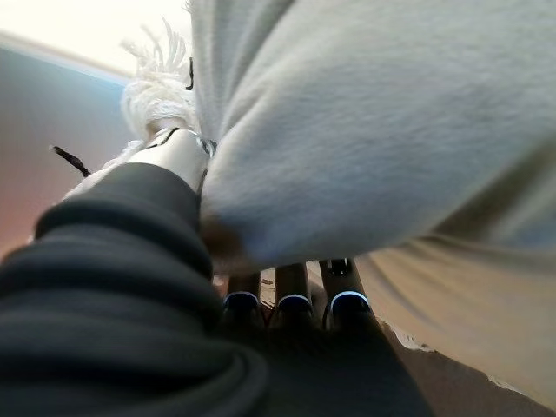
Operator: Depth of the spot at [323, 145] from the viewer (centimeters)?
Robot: Looks like 7.2 cm.
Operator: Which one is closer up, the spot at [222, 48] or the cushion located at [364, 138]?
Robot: That would be the cushion located at [364, 138].
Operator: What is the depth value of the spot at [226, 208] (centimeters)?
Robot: Somewhere near 8.1 cm.
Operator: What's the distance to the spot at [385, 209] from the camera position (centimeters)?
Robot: I'd estimate 7.4 cm.
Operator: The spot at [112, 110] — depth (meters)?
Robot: Its depth is about 0.910 m.
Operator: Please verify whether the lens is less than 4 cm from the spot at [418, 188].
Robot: no
